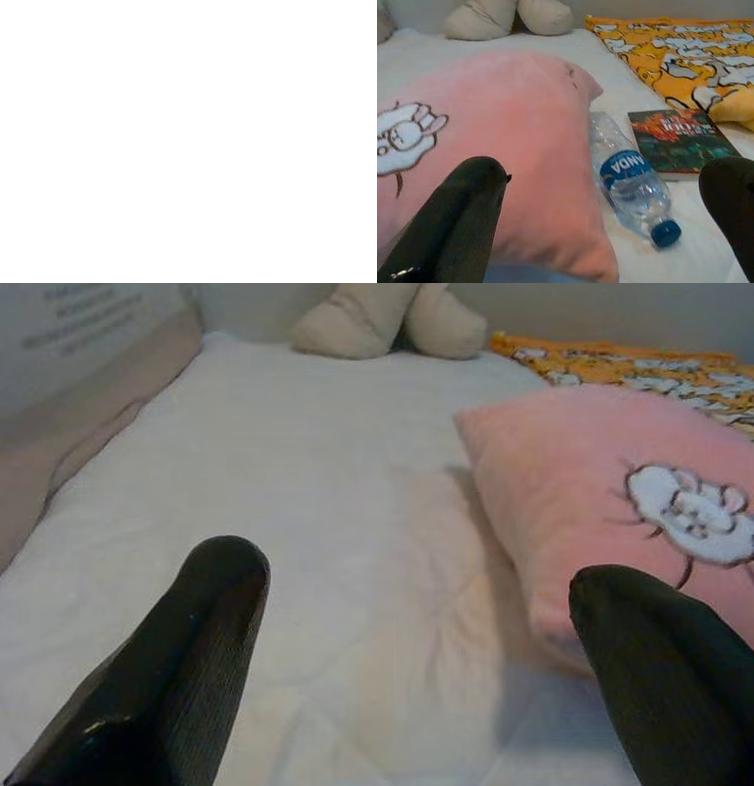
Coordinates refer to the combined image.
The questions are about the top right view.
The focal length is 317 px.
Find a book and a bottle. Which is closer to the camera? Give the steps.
Book: at (680, 138), depth ≈ 48.7 cm
Bottle: at (633, 178), depth ≈ 35.8 cm
Comparison: 35.8 < 48.7
Closer: bottle
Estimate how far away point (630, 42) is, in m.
1.059
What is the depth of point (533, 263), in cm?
22.1
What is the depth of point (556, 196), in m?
0.235
